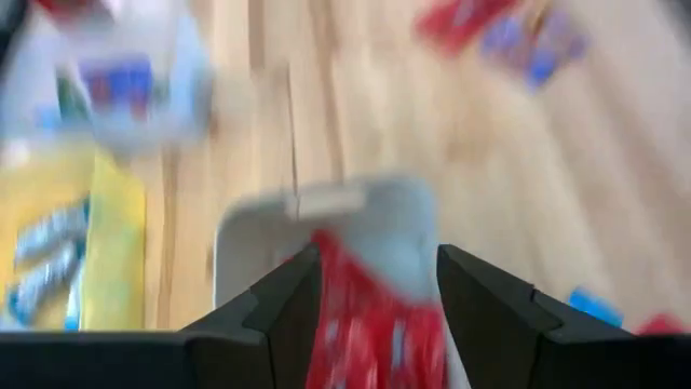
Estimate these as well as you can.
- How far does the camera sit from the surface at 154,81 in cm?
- 36.5 cm
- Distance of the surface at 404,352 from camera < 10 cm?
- no
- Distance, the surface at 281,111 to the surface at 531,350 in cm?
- 32.4 cm
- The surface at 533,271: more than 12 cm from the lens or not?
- yes
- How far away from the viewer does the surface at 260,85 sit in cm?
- 36.4 cm
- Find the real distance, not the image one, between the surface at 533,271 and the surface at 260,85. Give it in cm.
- 30.5 cm
